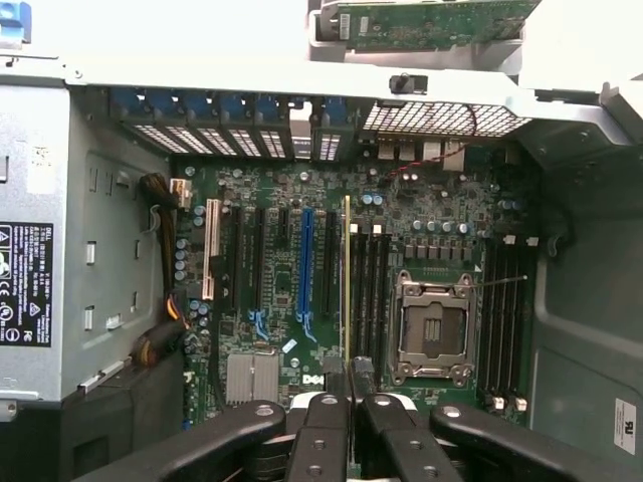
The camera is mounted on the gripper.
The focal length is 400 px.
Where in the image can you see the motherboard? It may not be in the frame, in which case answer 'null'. (432, 200)
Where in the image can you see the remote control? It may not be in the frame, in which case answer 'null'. null
